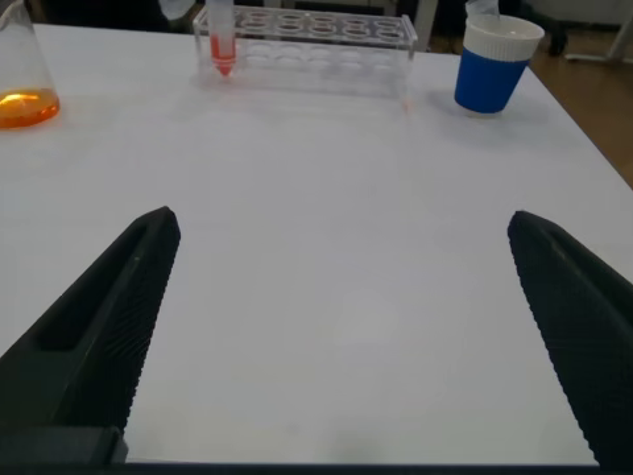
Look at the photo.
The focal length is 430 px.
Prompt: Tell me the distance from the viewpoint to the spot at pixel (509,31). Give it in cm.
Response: Looks like 47.0 cm.

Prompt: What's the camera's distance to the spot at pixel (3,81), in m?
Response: Looks like 0.386 m.

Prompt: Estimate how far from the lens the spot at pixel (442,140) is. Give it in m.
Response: It's about 0.450 m away.

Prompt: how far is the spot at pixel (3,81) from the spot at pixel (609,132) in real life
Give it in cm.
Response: Estimated: 238.8 cm.

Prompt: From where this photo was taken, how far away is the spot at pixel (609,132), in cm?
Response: I'd say 204.0 cm.

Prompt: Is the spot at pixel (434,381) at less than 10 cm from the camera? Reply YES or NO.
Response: NO.

